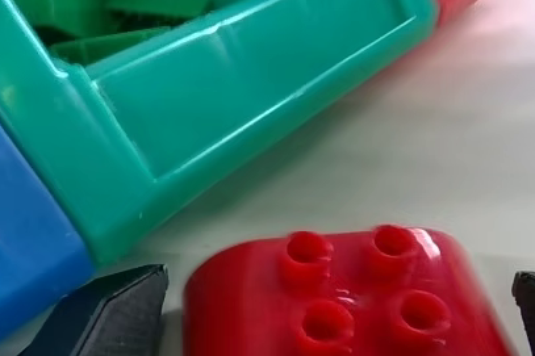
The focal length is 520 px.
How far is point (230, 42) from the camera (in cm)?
9.6
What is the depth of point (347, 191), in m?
0.134
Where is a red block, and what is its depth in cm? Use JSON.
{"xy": [313, 331], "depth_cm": 8.2}
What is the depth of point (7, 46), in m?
0.075
